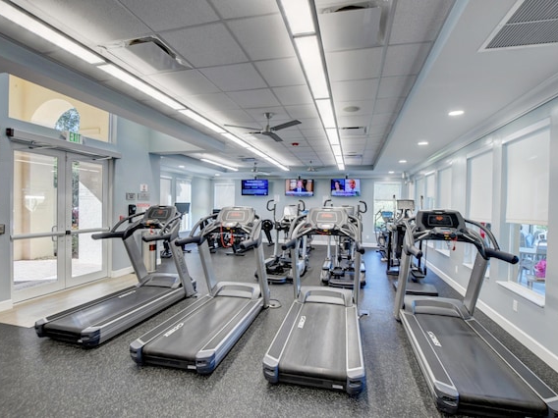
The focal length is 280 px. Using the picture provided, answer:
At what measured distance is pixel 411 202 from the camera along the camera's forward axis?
22.4ft

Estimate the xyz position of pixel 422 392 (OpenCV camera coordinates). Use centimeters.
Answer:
(123, 157, 235)

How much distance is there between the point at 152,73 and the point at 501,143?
4.67 metres

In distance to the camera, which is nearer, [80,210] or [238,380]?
[238,380]

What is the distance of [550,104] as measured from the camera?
9.41 ft

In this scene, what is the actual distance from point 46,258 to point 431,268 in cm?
804

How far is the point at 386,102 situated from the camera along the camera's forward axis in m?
4.04

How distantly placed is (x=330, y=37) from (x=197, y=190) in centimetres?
1047

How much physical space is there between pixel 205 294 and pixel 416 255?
3.25 m

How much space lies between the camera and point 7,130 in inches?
160

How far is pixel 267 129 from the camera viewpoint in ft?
15.2

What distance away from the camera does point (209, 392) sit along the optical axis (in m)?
2.37

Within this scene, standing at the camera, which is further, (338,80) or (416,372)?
(338,80)

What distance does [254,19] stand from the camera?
7.66ft

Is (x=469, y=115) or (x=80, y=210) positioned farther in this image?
(x=80, y=210)

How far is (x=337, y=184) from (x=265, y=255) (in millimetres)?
4237

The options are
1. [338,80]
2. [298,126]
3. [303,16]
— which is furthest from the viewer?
[298,126]

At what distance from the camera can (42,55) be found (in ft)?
9.66

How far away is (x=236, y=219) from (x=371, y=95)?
8.73 ft

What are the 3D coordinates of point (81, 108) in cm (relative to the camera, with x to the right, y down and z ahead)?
(-371, -189, 537)

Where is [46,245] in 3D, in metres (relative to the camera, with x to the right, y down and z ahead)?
(-3.94, 0.63, 4.87)

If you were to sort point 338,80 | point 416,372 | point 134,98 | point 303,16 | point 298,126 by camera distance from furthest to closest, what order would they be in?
1. point 298,126
2. point 134,98
3. point 338,80
4. point 416,372
5. point 303,16

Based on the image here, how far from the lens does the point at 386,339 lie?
326 cm
